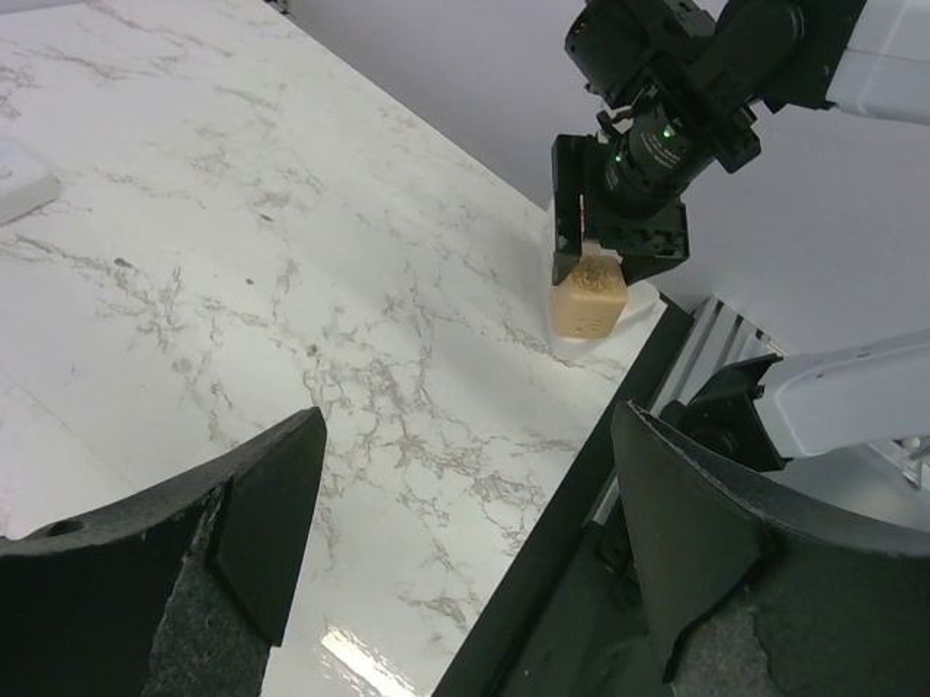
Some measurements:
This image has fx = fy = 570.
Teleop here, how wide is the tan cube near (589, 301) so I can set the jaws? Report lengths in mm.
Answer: 68 mm
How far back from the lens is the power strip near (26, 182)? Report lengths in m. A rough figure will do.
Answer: 0.43 m
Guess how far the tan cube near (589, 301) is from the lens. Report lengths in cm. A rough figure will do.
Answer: 49 cm
